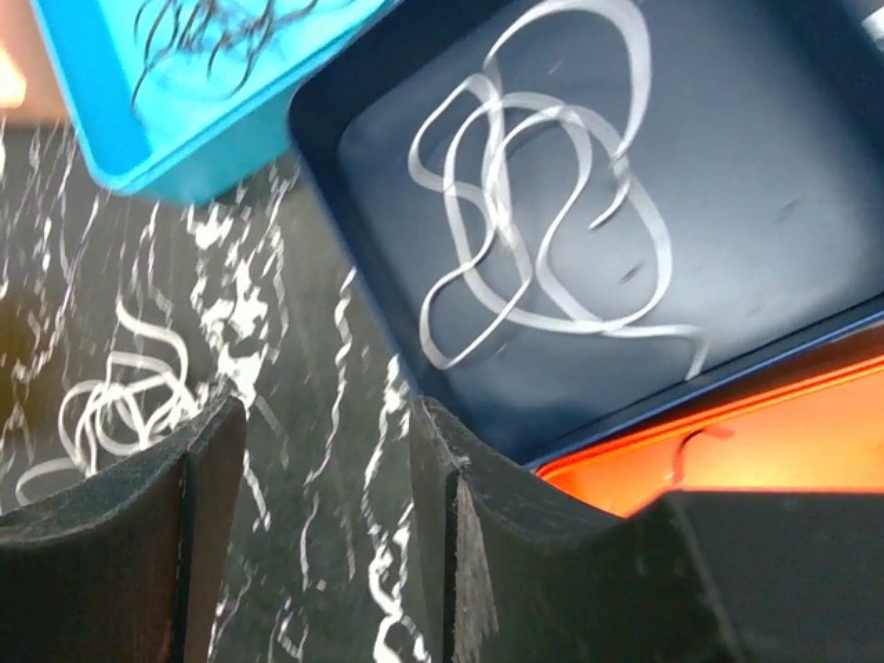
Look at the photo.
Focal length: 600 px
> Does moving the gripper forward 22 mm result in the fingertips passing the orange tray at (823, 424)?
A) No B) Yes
A) No
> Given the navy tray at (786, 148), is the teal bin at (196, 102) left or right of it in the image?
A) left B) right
A) left
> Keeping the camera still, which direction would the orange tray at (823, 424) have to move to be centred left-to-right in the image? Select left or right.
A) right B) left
B) left
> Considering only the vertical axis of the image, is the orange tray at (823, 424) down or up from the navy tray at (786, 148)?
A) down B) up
A) down
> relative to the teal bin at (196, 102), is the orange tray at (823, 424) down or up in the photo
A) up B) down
B) down
